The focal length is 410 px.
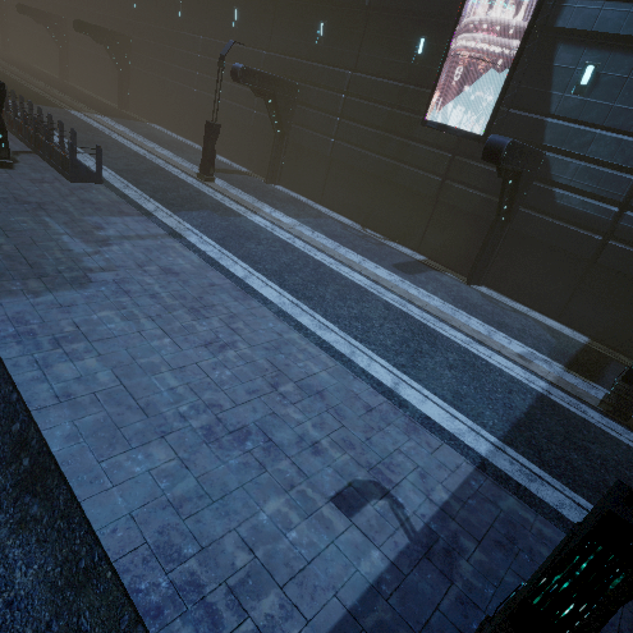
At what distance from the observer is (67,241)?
10.0 meters

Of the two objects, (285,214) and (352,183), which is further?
(352,183)

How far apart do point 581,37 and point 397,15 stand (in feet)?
23.3

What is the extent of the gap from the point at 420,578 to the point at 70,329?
661 cm

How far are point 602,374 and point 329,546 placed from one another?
33.6 feet

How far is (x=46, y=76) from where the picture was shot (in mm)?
37605

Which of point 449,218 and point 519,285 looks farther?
point 449,218

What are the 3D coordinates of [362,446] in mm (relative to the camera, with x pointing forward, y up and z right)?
(6430, -2061, 734)

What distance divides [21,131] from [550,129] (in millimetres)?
19625

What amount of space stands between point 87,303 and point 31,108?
1537cm

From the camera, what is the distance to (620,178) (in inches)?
481

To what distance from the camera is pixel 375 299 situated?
11762 millimetres

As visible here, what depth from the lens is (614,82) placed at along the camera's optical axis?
476 inches

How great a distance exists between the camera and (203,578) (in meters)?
4.20

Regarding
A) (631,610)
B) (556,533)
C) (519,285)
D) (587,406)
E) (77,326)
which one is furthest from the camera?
(519,285)

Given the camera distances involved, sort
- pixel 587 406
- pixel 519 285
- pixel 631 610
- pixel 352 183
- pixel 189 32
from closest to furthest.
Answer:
1. pixel 631 610
2. pixel 587 406
3. pixel 519 285
4. pixel 352 183
5. pixel 189 32

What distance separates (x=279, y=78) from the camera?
748 inches

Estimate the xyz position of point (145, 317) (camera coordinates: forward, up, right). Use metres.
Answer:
(8.03, -0.03, -3.33)

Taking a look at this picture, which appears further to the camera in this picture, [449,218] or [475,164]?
[449,218]

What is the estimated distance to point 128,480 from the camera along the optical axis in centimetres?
495

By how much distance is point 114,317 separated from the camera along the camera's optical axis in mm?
7778

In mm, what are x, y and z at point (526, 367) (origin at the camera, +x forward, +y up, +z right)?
(10403, -1320, 5398)

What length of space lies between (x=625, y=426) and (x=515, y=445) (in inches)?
147
